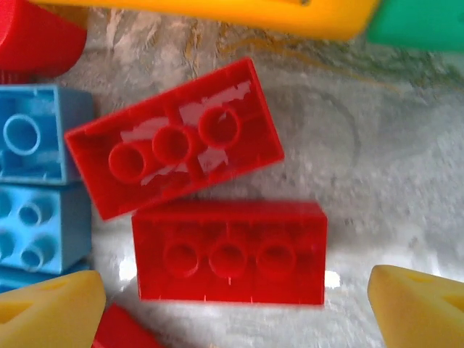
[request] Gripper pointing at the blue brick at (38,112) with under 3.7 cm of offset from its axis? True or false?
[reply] false
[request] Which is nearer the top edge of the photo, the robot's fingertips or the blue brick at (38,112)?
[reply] the blue brick at (38,112)
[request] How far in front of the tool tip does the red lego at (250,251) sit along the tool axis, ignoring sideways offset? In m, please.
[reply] 0.006
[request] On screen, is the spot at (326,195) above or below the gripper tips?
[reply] above
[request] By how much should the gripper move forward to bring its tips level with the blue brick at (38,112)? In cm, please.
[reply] 3.1
